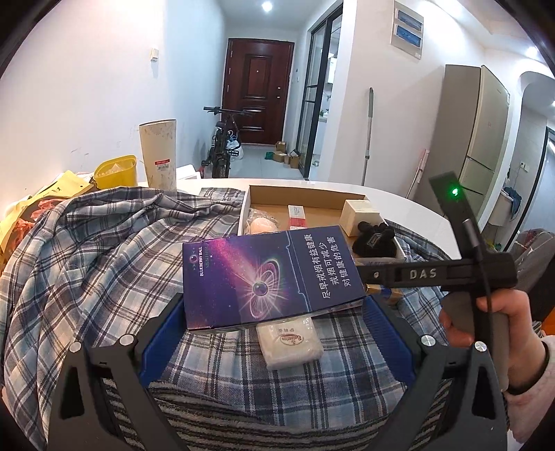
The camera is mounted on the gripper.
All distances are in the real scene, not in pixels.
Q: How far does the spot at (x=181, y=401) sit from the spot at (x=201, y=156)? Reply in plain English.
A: They're about 2.78 meters apart.
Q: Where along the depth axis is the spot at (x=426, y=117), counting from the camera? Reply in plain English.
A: The depth is 1.30 meters.
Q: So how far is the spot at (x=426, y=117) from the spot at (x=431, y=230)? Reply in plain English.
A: ~1.60 meters
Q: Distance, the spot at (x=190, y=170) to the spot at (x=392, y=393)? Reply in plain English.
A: Straight line: 1.49 meters.
